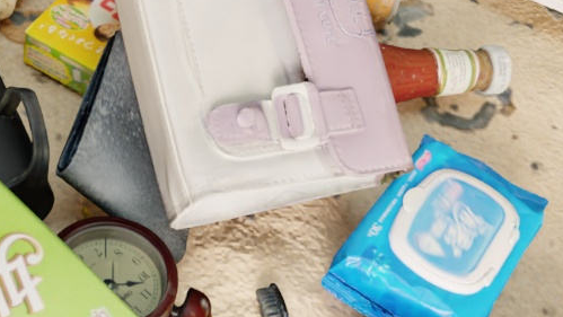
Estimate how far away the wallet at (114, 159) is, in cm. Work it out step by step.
Edges: (108, 42), (181, 261)
Real size ≈ 14.2 cm
Size in pixels = sqrt((181 - 108)^2 + (261 - 42)^2) = 231 px
Focal length ≈ 1040 px
Distance from the camera = focal length * real size / size in pixels = 1040 * 14.2 / 231 = 63.9 cm
